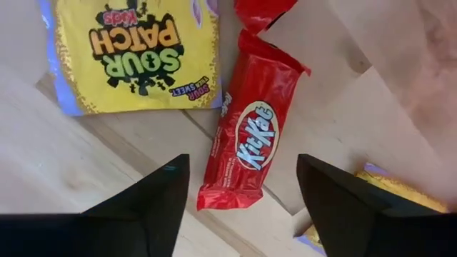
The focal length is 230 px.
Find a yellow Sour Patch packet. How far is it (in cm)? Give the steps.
Position in the image: (136, 53)
Endpoints: (60, 58), (217, 51)
Size in pixels = sqrt((217 - 60)**2 + (58 - 51)**2) = 157 px
Physical size ~ 7.6 cm
Depth = focal length * physical size / size in pixels = 230 * 7.6 / 157 = 11.1 cm
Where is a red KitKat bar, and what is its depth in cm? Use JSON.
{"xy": [246, 145], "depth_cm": 11.7}
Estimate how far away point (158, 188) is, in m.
0.07
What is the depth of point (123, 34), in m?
0.10
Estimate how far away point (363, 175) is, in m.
0.13
